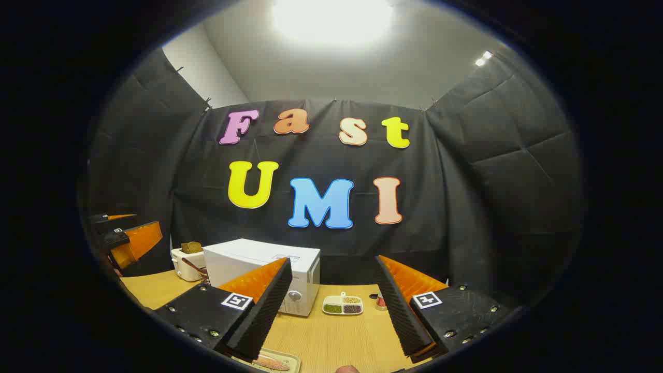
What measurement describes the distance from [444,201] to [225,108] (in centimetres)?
183.1

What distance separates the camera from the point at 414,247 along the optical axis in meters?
0.80

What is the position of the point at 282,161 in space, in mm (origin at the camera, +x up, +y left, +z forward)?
(197, 297, 941)

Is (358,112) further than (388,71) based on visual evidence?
No

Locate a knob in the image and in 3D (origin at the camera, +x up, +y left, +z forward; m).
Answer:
[294,295], at (-0.355, 0.113, 0.394)

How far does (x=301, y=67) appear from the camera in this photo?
1711mm

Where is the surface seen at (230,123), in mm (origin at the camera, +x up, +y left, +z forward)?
(593, 787, 1011)

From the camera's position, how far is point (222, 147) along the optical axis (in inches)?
37.42

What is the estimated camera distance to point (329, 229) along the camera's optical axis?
858 mm

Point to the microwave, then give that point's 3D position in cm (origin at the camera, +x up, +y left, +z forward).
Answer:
(248, 264), at (-26.0, 25.9, 42.1)

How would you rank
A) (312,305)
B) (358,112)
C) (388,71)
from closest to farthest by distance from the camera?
(312,305), (358,112), (388,71)

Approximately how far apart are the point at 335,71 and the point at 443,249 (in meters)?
2.58

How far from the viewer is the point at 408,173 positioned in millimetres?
910

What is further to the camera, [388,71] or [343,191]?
[388,71]

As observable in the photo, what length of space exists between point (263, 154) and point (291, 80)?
76.17 inches

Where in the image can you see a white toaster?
(182, 270)

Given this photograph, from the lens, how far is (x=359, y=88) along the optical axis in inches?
80.90

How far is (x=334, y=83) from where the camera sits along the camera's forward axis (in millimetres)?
1998

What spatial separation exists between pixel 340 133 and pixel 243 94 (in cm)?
242.1

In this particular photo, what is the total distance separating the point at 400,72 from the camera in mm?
1590
